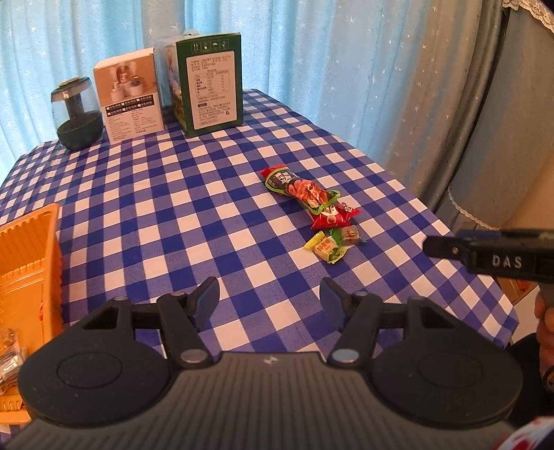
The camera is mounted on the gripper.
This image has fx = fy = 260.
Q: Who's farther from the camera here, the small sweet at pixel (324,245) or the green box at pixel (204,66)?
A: the green box
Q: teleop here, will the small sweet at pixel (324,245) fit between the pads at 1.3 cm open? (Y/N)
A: N
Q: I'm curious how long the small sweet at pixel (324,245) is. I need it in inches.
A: 1.7 in
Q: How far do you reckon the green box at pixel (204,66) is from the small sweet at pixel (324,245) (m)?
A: 0.386 m
